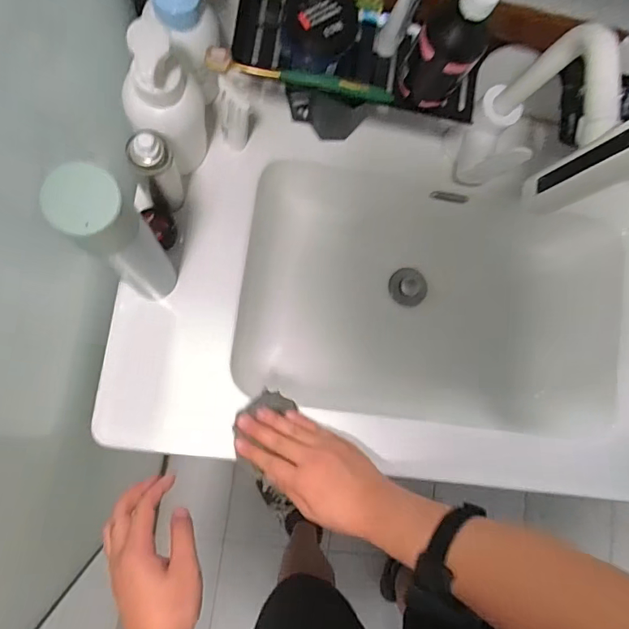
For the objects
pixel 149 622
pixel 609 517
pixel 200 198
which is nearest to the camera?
pixel 149 622

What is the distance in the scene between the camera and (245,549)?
1.259m

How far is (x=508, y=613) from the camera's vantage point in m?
0.356

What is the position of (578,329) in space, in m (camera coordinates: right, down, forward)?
(0.381, 0.022, 0.666)

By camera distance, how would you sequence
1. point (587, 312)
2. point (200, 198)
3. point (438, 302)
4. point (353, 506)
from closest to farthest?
1. point (353, 506)
2. point (200, 198)
3. point (587, 312)
4. point (438, 302)

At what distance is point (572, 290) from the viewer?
67.7 cm

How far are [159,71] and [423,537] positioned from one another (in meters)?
0.491

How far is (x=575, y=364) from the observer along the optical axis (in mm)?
662

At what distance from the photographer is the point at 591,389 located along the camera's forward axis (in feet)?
2.105

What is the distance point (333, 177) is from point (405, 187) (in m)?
0.108

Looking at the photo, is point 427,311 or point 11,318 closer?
point 11,318

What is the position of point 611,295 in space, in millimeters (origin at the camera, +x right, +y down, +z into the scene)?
(413, -25, 643)

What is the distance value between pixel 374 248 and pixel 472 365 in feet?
0.808

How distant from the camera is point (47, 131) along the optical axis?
472mm

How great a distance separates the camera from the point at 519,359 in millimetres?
709

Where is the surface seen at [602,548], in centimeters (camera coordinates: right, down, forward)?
(92.4, 75.1, 146.2)

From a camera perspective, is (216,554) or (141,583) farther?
(216,554)

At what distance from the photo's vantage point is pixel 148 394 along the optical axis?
538mm

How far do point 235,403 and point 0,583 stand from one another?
0.934ft

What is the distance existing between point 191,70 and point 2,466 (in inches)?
17.84

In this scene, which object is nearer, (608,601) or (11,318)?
(608,601)

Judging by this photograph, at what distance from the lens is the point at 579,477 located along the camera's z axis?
0.638 m

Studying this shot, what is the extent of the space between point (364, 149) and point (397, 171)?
0.060 m
